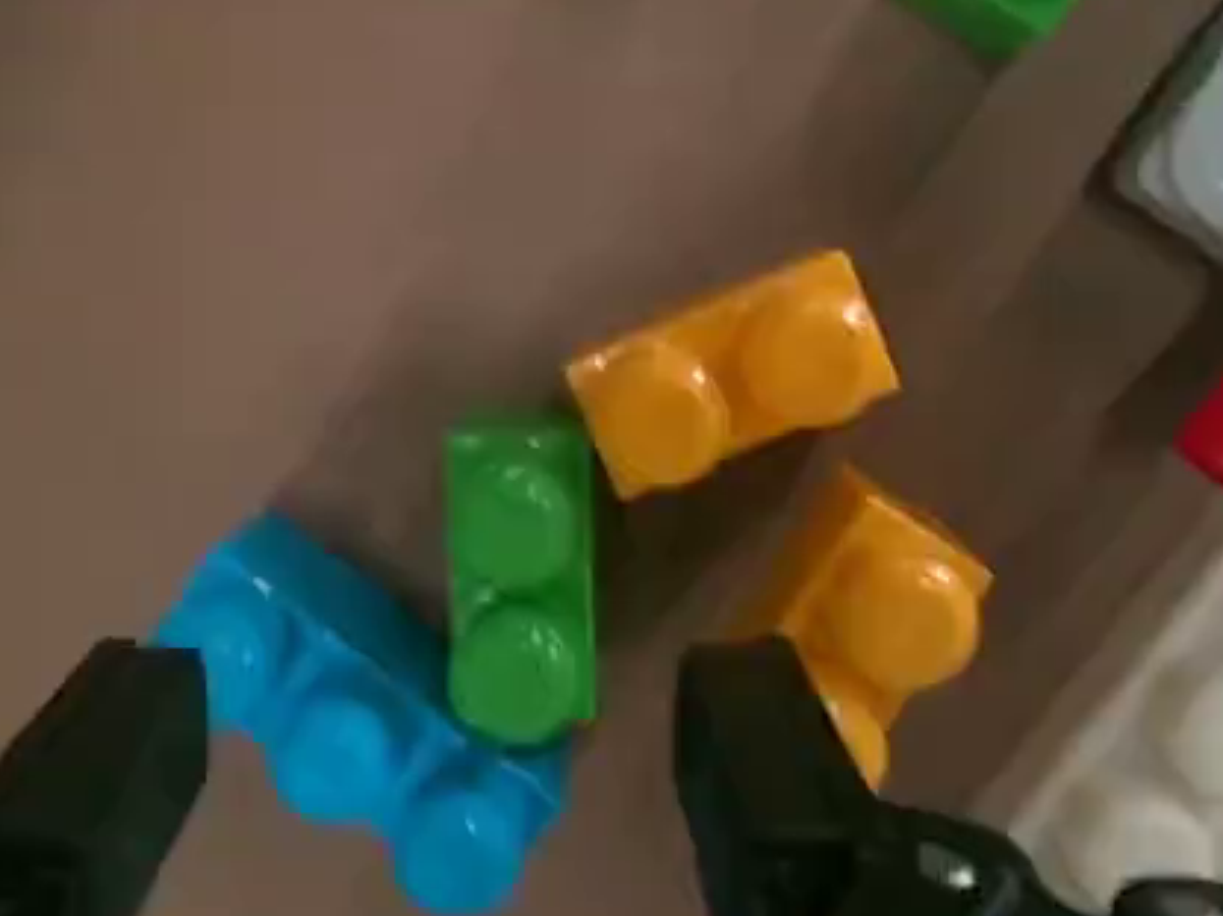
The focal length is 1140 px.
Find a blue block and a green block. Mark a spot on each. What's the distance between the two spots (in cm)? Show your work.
Blue block: pixel (346, 711), depth ≈ 23.2 cm
Green block: pixel (520, 572), depth ≈ 22.4 cm
Offset in the image plane ≈ 4.7 cm
Depth offset = 23.2 - 22.4 = 0.8 cm
Straight-line distance = √(offset in the image plane² + depth offset²) = √(4.7² + 0.8²) = 4.8 cm
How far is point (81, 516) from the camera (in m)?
0.293
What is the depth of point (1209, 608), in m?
0.240
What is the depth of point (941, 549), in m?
0.229
